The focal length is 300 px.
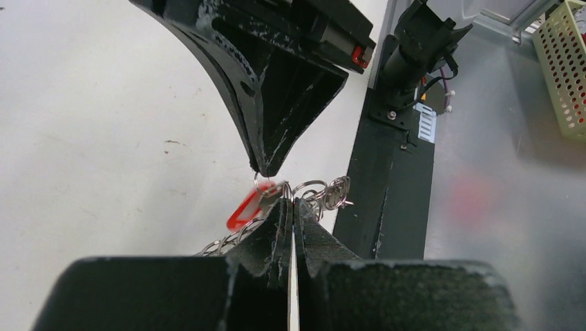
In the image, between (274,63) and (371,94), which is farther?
(371,94)

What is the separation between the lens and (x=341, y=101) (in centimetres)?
47.3

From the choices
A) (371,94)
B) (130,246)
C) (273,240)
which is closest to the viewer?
(273,240)

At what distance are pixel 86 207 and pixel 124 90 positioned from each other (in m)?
0.16

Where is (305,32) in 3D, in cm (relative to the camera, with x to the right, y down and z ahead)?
(0.4, -5.9, 12.8)

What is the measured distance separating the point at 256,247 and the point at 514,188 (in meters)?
0.55

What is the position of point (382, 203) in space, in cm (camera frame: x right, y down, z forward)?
(12.0, 4.8, 41.9)

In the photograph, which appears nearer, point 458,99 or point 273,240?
point 273,240

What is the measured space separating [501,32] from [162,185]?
0.76 m

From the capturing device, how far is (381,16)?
0.56 metres

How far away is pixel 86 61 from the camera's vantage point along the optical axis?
40.3cm

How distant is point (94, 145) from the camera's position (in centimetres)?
36.1

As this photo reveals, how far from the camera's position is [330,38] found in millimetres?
132

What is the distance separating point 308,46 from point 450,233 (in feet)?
1.28

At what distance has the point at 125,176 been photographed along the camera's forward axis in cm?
35.5

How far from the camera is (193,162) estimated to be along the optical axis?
381 mm

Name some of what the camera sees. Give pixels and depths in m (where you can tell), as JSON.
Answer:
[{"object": "black rail", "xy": [387, 194], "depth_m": 0.427}, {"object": "red key", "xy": [244, 210]}]

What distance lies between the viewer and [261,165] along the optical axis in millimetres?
187
